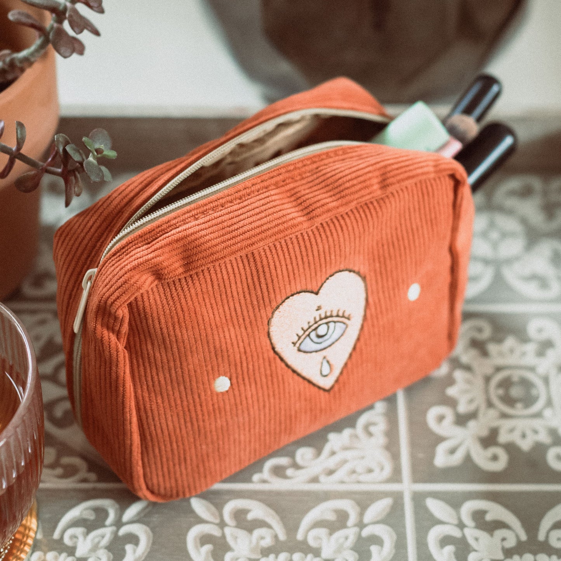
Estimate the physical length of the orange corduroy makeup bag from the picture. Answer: ~245 mm.
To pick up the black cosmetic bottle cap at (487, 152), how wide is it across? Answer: ~23 mm.
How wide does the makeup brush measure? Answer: ~20 mm.
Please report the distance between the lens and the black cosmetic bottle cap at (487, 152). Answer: ~664 mm.
